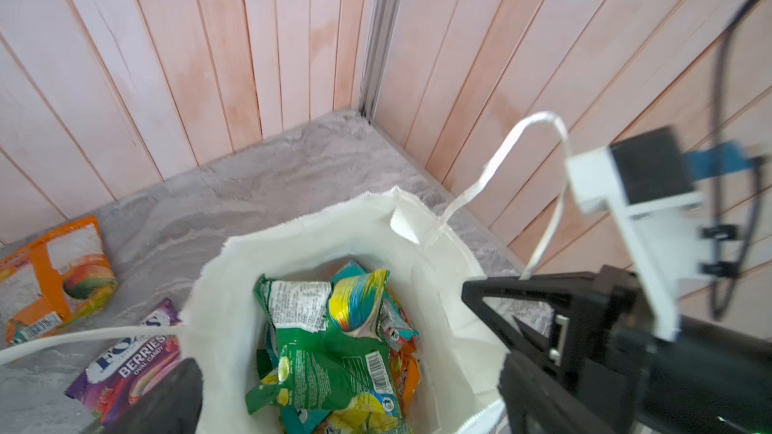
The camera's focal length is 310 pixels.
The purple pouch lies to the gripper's left.
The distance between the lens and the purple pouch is 35 centimeters.
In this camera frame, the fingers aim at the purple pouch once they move down.
